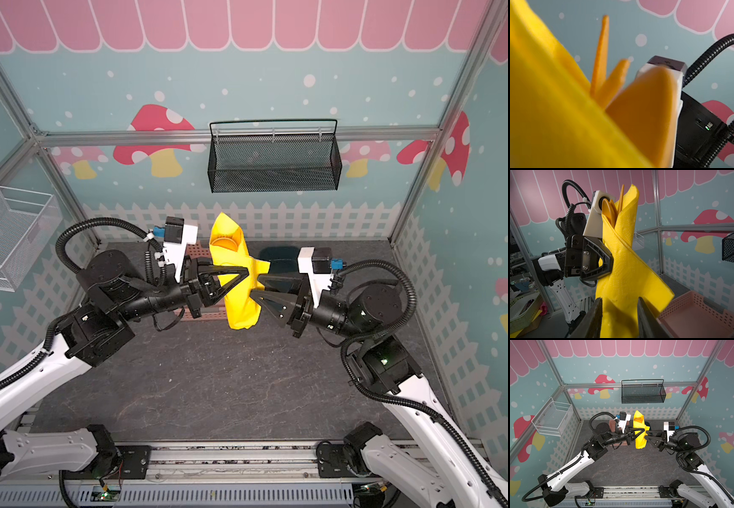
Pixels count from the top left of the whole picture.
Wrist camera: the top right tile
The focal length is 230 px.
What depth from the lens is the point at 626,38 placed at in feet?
2.08

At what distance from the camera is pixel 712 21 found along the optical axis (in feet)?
2.03

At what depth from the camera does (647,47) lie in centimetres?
63.6

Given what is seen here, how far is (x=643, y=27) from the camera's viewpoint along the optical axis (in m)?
0.63

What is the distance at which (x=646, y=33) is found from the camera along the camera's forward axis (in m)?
0.63

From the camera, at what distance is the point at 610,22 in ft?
2.06

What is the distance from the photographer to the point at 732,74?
0.64 m

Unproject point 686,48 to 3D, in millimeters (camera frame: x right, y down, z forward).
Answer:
(163, -87, 633)

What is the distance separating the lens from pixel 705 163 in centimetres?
24.8

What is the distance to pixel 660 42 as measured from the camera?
63.2 cm
